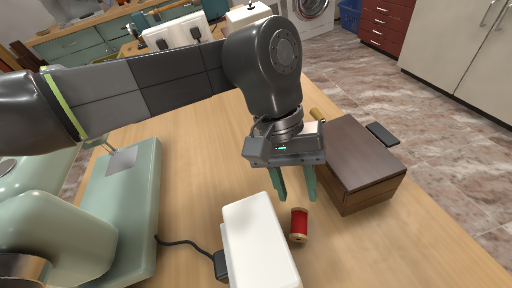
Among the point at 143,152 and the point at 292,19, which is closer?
the point at 143,152

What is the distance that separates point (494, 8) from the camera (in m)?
1.050

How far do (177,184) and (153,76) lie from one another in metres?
0.344

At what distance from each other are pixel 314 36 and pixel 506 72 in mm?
1961

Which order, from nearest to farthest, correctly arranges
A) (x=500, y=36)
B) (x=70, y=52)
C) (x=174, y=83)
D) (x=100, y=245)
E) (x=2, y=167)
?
(x=174, y=83) → (x=2, y=167) → (x=100, y=245) → (x=500, y=36) → (x=70, y=52)

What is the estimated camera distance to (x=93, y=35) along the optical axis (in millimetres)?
1963

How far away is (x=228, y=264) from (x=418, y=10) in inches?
77.60

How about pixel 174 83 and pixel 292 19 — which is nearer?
pixel 174 83

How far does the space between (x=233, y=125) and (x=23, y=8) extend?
312.8cm

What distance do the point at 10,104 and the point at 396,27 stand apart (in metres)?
2.339

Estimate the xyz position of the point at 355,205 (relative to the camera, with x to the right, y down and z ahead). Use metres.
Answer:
(0.167, 0.103, 0.340)

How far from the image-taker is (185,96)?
0.776 ft

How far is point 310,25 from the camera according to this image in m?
2.513

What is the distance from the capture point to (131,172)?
50.3cm

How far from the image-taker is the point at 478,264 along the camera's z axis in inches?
11.23

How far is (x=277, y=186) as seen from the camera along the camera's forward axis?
0.338 metres

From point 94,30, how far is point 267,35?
2.528 metres

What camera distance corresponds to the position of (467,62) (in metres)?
1.247

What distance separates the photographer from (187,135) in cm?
61.6

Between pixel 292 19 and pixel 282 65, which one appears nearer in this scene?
pixel 282 65

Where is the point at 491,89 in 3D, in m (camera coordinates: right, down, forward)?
(1.373, -0.318, 1.181)

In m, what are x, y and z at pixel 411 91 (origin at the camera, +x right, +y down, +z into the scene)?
(1.245, -0.420, 1.622)

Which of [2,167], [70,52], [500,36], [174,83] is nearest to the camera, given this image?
[174,83]
